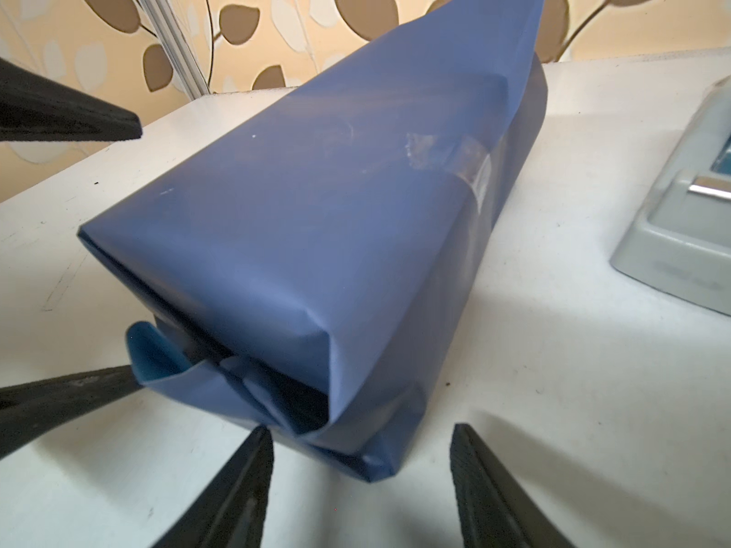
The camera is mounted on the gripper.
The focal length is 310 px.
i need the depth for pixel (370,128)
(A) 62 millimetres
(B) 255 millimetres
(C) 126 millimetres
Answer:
C
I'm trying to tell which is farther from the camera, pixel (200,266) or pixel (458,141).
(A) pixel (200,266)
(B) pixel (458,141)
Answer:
B
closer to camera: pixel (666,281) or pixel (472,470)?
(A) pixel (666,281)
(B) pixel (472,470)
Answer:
B
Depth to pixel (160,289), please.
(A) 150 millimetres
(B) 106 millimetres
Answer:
B
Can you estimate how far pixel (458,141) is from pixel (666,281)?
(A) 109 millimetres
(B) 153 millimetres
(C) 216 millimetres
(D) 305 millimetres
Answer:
A
